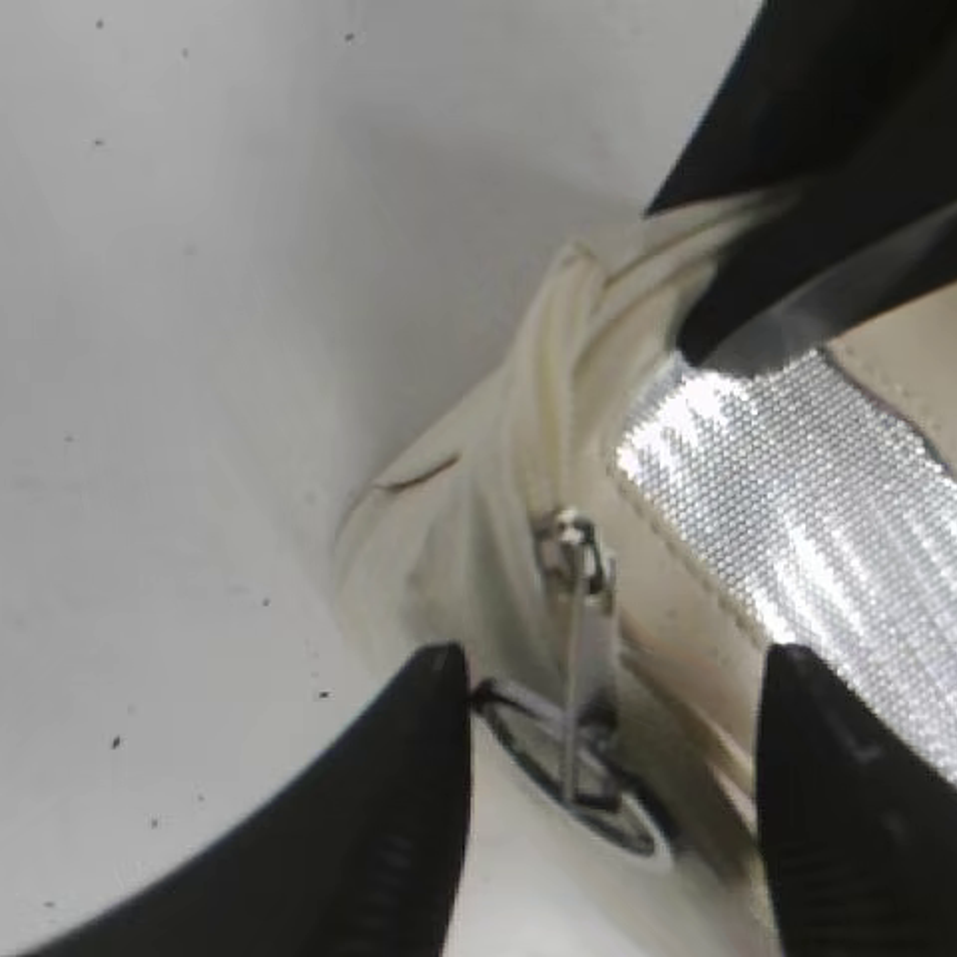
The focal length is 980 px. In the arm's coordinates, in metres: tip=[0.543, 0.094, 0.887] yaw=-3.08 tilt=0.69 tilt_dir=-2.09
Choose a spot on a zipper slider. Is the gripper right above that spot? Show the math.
Zipper slider: at (585, 569)
Going straight down, the gripper lands at: (613, 735)
Offset right in the picture ≈ -0.007 m
Offset up in the picture ≈ 0.019 m
Picture right, in the arm's axes = (cos(yaw), sin(yaw)) = (cos(-3.08), sin(-3.08)) = (-0.998, -0.062)
Picture up, in the arm's axes = (-sin(yaw), cos(yaw)) = (0.062, -0.998)
Move = offset right × picture right + offset up × picture up = -0.007 × (-0.998, -0.062) + 0.019 × (0.062, -0.998) = (0.008, -0.019) m
Target = tip + move = (0.543, 0.094) + (0.008, -0.019) = (0.551, 0.075) m
Distance to move = √(0.008² + (-0.019)²) = 0.021 m
Lined up (within 0.02 m)? 0.021 ≥ 0.02, so no
